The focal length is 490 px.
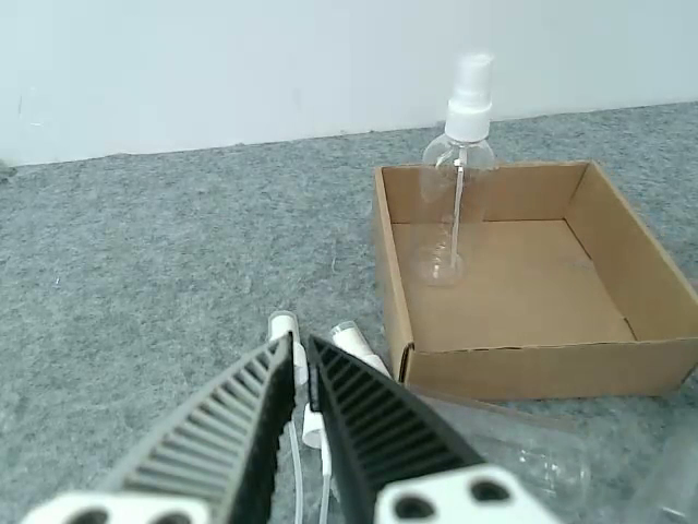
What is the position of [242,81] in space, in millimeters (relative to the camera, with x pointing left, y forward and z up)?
(114, 533, 201)

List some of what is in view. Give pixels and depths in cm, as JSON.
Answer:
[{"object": "pale wall", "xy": [218, 64], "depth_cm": 51.8}]

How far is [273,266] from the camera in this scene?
1.373ft

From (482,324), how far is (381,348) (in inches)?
3.19

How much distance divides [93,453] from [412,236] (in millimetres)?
290

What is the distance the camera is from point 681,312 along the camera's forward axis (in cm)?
31.2

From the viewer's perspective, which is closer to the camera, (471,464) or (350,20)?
(471,464)

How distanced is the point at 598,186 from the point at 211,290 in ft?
1.076

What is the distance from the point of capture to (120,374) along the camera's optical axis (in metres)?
0.346

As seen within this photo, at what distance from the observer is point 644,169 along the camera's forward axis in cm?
50.8

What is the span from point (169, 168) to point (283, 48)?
17.4 cm

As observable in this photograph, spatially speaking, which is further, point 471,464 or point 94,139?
point 94,139

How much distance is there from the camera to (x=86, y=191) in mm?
495

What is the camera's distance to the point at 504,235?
0.445m

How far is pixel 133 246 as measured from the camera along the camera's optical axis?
17.18 inches

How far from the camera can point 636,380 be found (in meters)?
0.303

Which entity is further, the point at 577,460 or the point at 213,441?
the point at 577,460

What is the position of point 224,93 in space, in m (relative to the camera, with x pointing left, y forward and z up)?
(0.136, 0.539, 0.190)
